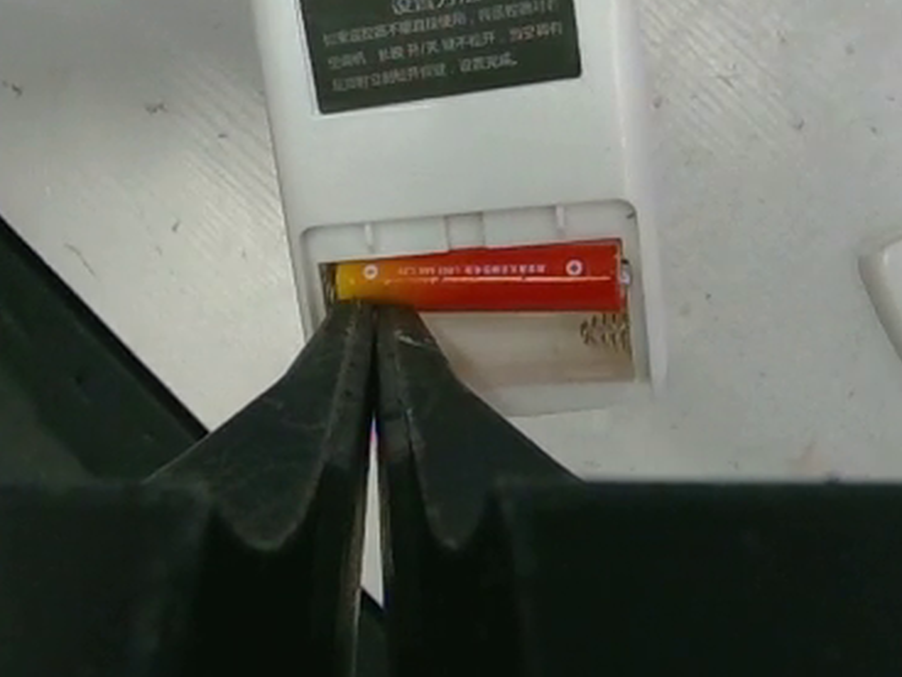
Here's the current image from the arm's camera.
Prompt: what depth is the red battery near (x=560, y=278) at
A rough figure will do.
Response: 13 centimetres

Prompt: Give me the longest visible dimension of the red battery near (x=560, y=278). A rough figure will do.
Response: 4 centimetres

